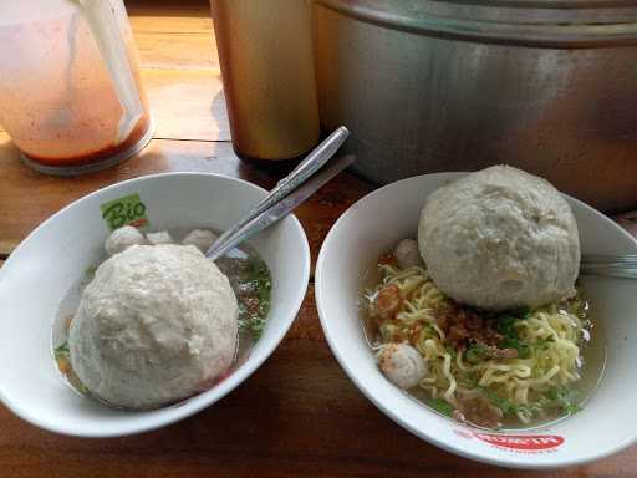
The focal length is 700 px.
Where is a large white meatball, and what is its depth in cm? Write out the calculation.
Location: (153, 326)
Edge pixels: (82, 382), (222, 274)
Span in the image = sqrt((222 - 82)^2 + (382 - 274)^2) = 177 px
Physical span ≈ 9.1 cm
Depth = focal length * physical span / span in the image = 700 * 9.1 / 177 = 36.0 cm
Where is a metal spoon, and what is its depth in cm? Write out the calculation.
Location: (286, 193)
Edge pixels: (209, 258), (348, 135)
Span in the image = sqrt((348 - 209)^2 + (258 - 135)^2) = 186 px
Physical span ≈ 11.8 cm
Depth = focal length * physical span / span in the image = 700 * 11.8 / 186 = 44.4 cm
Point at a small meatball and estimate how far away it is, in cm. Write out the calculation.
Location: (402, 365)
Edge pixels: (382, 350), (423, 377)
Span in the image = sqrt((423 - 382)^2 + (377 - 350)^2) = 49 px
Physical span ≈ 2.7 cm
Depth = focal length * physical span / span in the image = 700 * 2.7 / 49 = 38.6 cm
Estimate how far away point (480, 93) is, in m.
0.432
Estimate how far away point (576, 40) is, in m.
0.392
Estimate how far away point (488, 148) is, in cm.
45.9
